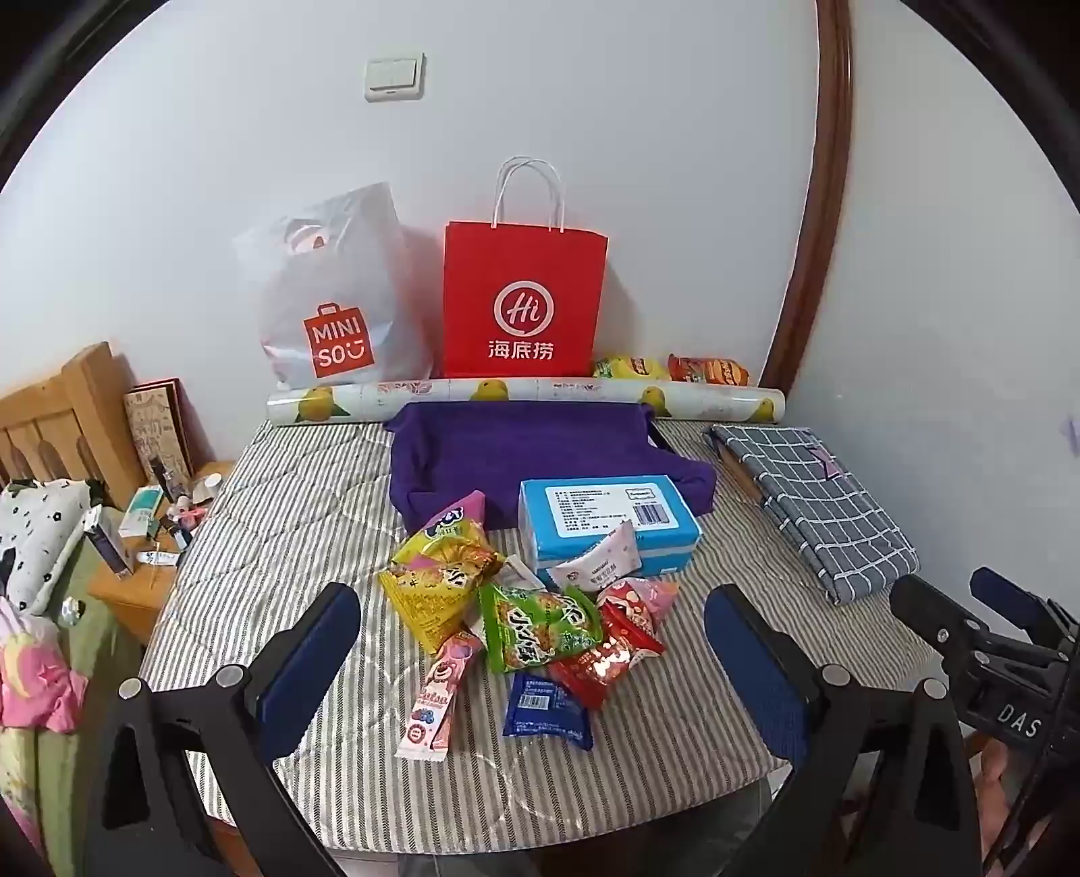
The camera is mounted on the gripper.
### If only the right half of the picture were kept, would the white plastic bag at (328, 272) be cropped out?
Yes.

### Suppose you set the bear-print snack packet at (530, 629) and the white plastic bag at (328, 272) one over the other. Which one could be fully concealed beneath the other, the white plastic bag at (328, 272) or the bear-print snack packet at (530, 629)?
The bear-print snack packet.

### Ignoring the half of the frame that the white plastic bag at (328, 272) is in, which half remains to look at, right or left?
Right.

